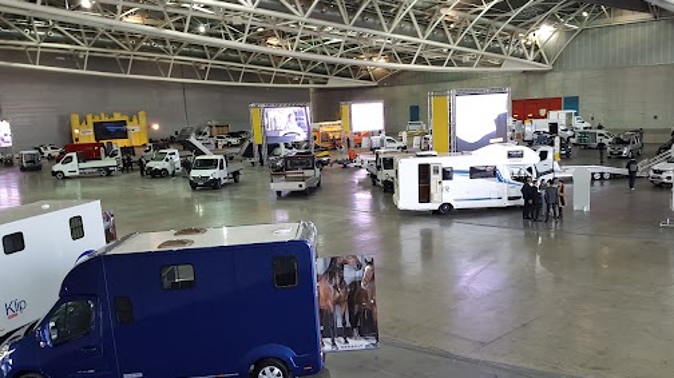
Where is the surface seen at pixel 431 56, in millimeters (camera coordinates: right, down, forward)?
(8573, -12004, 52481)

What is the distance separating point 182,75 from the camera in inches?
2479

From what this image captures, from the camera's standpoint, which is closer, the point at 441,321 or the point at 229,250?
the point at 229,250

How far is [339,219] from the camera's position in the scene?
20.1 meters

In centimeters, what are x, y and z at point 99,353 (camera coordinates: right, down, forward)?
(-306, 212, 748)

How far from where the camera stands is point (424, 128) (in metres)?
49.7

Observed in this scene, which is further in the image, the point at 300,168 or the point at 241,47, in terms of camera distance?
the point at 241,47

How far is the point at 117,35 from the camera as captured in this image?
50.0 meters

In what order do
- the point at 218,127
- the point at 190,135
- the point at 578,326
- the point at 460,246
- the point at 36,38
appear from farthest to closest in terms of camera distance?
the point at 218,127, the point at 36,38, the point at 190,135, the point at 460,246, the point at 578,326

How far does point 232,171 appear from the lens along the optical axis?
32.8 m

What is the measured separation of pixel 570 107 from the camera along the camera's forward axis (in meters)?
50.4

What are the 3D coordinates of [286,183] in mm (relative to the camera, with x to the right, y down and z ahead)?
(-2237, -234, 25924)

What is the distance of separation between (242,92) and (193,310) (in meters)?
63.8

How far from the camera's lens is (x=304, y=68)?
63925mm

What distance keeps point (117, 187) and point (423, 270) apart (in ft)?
78.2

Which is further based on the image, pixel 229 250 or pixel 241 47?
pixel 241 47

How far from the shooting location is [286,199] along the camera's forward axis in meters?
25.6

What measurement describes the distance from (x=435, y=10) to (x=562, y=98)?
18092 millimetres

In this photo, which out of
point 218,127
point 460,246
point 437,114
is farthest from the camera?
point 218,127

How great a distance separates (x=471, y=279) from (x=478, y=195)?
323 inches

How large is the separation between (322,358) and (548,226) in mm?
11900

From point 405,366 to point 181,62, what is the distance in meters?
55.0

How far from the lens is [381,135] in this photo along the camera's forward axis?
43539 millimetres
